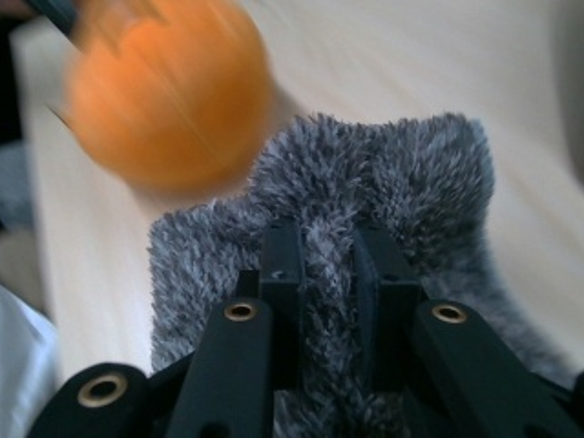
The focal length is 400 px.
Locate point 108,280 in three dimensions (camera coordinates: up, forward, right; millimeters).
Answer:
(-35, 220, -104)

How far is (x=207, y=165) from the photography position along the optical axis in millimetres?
213

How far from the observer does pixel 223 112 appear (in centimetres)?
19.7

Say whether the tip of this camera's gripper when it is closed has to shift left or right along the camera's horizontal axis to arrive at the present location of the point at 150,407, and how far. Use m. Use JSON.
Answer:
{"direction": "left", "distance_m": 0.028}

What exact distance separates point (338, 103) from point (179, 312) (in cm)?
22.7

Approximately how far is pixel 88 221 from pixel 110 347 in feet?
0.317

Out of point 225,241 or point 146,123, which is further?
point 146,123

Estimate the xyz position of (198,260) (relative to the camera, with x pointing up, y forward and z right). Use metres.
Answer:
(-0.009, 0.090, -0.022)

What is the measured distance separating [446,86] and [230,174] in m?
0.160

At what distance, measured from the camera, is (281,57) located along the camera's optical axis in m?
0.338

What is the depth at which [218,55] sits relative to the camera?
0.188 meters

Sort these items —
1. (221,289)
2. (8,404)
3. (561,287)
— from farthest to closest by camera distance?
(8,404) → (561,287) → (221,289)

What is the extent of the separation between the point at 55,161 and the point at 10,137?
1.287m

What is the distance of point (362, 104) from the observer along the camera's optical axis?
278 mm

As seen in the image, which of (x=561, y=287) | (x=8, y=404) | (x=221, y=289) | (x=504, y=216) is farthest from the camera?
(x=8, y=404)

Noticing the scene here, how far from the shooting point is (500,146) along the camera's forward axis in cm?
23.1

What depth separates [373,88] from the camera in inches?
11.31

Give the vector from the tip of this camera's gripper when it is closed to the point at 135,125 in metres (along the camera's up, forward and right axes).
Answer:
(0.054, 0.074, -0.081)

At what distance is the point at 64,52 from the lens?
1.421ft

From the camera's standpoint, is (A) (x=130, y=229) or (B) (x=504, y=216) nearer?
(B) (x=504, y=216)

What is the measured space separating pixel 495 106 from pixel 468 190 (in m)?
0.188

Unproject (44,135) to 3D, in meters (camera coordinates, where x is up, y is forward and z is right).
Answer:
(0.071, 0.332, -0.212)

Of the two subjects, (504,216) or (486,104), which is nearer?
(504,216)

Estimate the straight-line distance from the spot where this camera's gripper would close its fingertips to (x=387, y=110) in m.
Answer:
0.186

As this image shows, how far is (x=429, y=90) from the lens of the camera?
274mm

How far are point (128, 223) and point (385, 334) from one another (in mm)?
208

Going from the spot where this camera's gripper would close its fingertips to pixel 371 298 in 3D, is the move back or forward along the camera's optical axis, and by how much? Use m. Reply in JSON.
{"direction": "back", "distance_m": 0.034}
